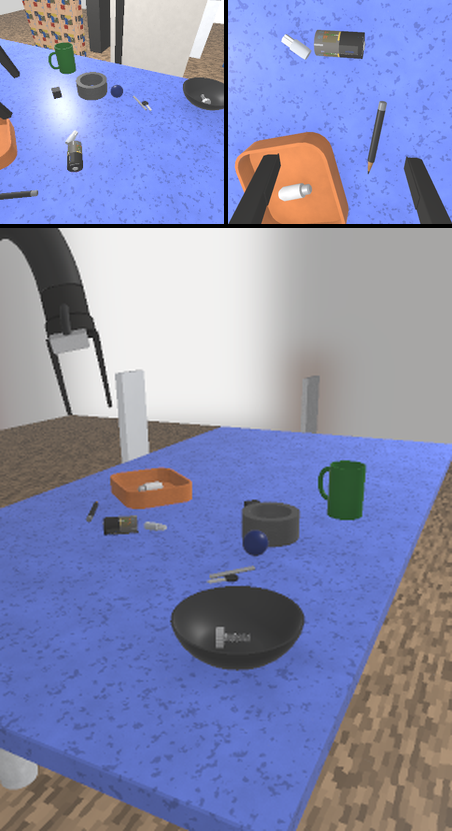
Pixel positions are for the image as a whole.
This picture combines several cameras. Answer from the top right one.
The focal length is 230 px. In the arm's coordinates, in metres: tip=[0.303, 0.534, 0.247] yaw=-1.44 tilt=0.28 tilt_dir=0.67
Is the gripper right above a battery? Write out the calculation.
Battery: at (339, 43)
Spot straight below the gripper: (366, 78)
Offset right in the picture: about -0.033 m
Offset up in the picture: about 0.049 m
Picture right, in the arm's axes = (cos(yaw), sin(yaw)) = (cos(-1.44), sin(-1.44)) = (0.130, -0.991)
Picture up, in the arm's axes = (-sin(yaw), cos(yaw)) = (0.991, 0.130)
Move = offset right * picture right + offset up * picture up = -0.033 * (0.130, -0.991) + 0.049 * (0.991, 0.130) = (0.044, 0.039) m
Goal = tip + move = (0.303, 0.534) + (0.044, 0.039) = (0.347, 0.573) m
Length of the move = sqrt(0.044^2 + 0.039^2) = 0.059 m
Lined up (within 0.02 m)? 0.059 >= 0.02, so no
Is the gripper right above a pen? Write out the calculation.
Pen: at (376, 134)
Spot straight below the gripper: (366, 78)
Offset right in the picture: about 0.019 m
Offset up in the picture: about -0.077 m
Picture right, in the arm's axes = (cos(yaw), sin(yaw)) = (cos(-1.44), sin(-1.44)) = (0.130, -0.991)
Picture up, in the arm's axes = (-sin(yaw), cos(yaw)) = (0.991, 0.130)
Move = offset right * picture right + offset up * picture up = 0.019 * (0.130, -0.991) + (-0.077) * (0.991, 0.130) = (-0.074, -0.029) m
Goal = tip + move = (0.303, 0.534) + (-0.074, -0.029) = (0.229, 0.505) m
Length of the move = sqrt((-0.074)^2 + (-0.029)^2) = 0.079 m
Lined up (within 0.02 m)? 0.079 >= 0.02, so no
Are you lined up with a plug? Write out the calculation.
Plug: at (296, 46)
Spot straight below the gripper: (366, 78)
Offset right in the picture: about -0.095 m
Offset up in the picture: about 0.043 m
Picture right, in the arm's axes = (cos(yaw), sin(yaw)) = (cos(-1.44), sin(-1.44)) = (0.130, -0.991)
Picture up, in the arm's axes = (-sin(yaw), cos(yaw)) = (0.991, 0.130)
Move = offset right * picture right + offset up * picture up = -0.095 * (0.130, -0.991) + 0.043 * (0.991, 0.130) = (0.030, 0.100) m
Goal = tip + move = (0.303, 0.534) + (0.030, 0.100) = (0.333, 0.634) m
Length of the move = sqrt(0.030^2 + 0.100^2) = 0.104 m
Lined up (within 0.02 m)? 0.104 >= 0.02, so no
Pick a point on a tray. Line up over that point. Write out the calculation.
Tray: at (298, 172)
Spot straight below the gripper: (366, 78)
Offset right in the picture: about -0.105 m
Offset up in the picture: about -0.162 m
Picture right, in the arm's axes = (cos(yaw), sin(yaw)) = (cos(-1.44), sin(-1.44)) = (0.130, -0.991)
Picture up, in the arm's axes = (-sin(yaw), cos(yaw)) = (0.991, 0.130)
Move = offset right * picture right + offset up * picture up = -0.105 * (0.130, -0.991) + (-0.162) * (0.991, 0.130) = (-0.174, 0.083) m
Goal = tip + move = (0.303, 0.534) + (-0.174, 0.083) = (0.129, 0.617) m
Length of the move = sqrt((-0.174)^2 + 0.083^2) = 0.193 m
Already lined up (within 0.02 m)? 0.193 >= 0.02, so no
